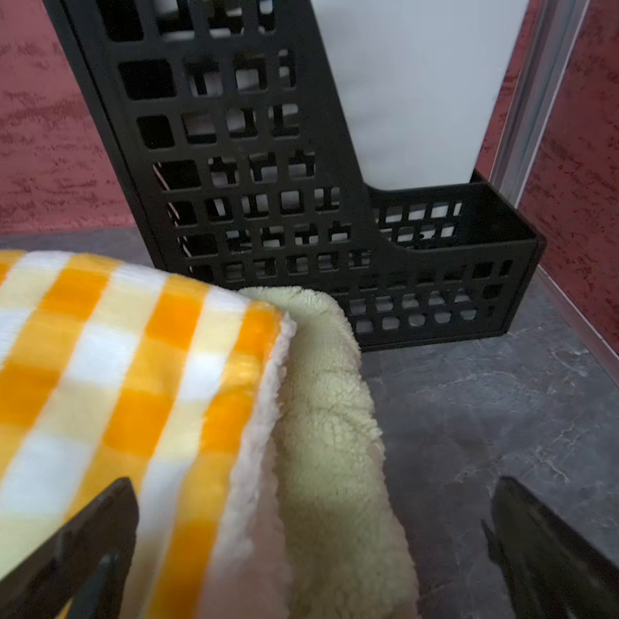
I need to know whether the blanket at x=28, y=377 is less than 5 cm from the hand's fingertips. No
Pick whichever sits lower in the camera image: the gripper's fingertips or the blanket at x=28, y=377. The gripper's fingertips
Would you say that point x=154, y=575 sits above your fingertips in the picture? No
